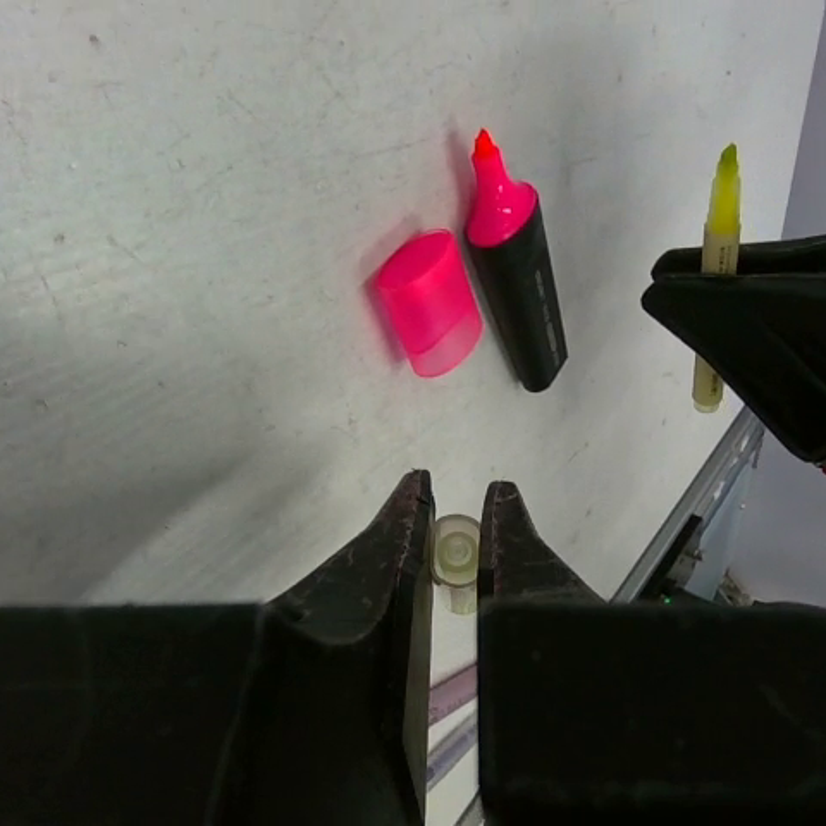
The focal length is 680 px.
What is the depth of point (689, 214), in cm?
35.2
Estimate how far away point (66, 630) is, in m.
0.034
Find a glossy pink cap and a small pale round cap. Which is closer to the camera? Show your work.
Glossy pink cap: pixel (427, 303), depth ≈ 17.1 cm
Small pale round cap: pixel (456, 554), depth ≈ 13.2 cm
Comparison: 13.2 < 17.1
Closer: small pale round cap
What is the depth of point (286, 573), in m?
0.176
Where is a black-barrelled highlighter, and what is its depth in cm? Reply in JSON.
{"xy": [523, 293], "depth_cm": 20.7}
